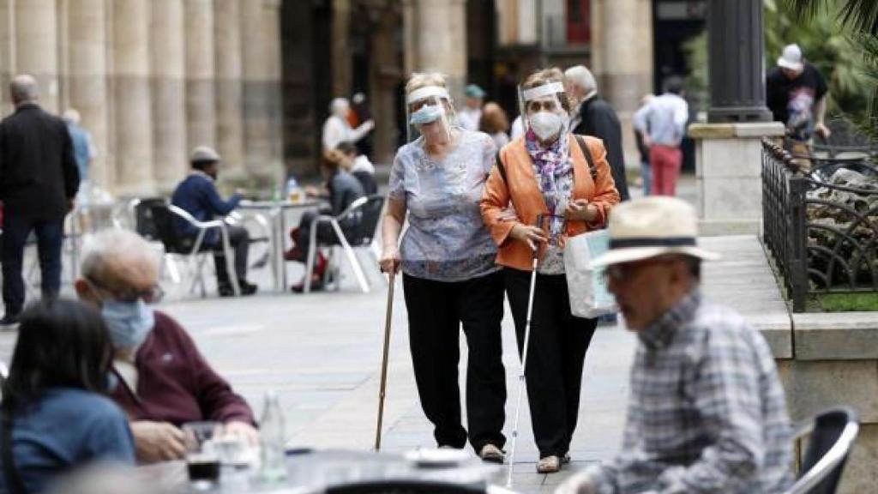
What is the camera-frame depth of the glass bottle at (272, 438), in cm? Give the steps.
Edges: (272, 392), (271, 484)
Real size across the view ≈ 22.1 cm
Size in the image = sqrt((272 - 271)^2 + (484 - 392)^2) = 92 px
Focal length ≈ 2480 px
Depth = focal length * real size / size in the image = 2480 * 22.1 / 92 = 595.7 cm
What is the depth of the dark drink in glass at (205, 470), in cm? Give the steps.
Edges: (186, 466), (221, 466)
Real size across the view ≈ 8.5 cm
Size in the image = 221 - 186 = 35 px
Depth = focal length * real size / size in the image = 2480 * 8.5 / 35 = 602.3 cm
